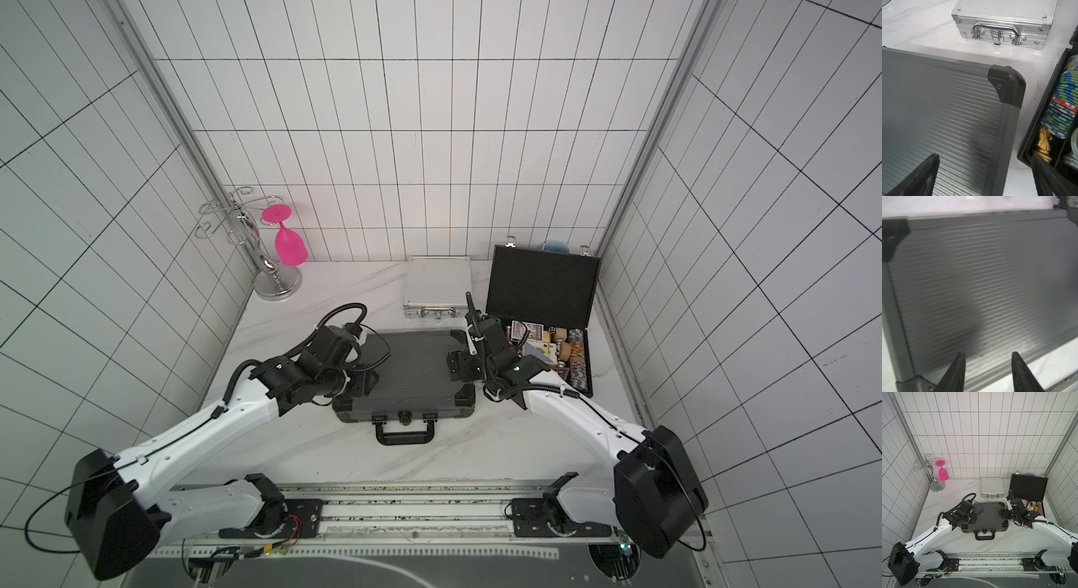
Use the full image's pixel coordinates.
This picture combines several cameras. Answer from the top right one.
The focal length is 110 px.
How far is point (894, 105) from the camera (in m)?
0.168
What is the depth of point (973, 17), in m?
0.232
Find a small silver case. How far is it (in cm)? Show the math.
Position in the image: (1004, 17)
Opposite edges: (956, 24), (1051, 24)
Apparent size = 1051 - 956 = 95 px
True size ≈ 20.4 cm
Distance from the camera = focal length × true size / apparent size = 110 × 20.4 / 95 = 23.6 cm
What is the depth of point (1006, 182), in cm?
19.3
